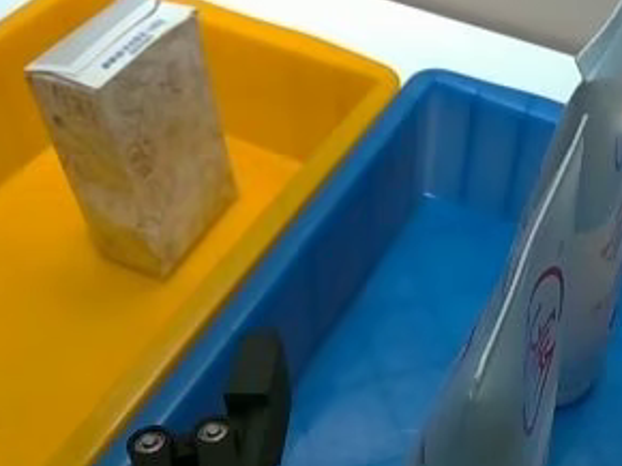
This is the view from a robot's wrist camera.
Question: Am I right that the cream speckled box at (123, 91) is wider than 9.3 cm? (Y/N)
Answer: N

Question: What depth would a depth sensor at the camera report for the cream speckled box at (123, 91), in cm? Tell me briefly.
Answer: 29.8 cm or so.

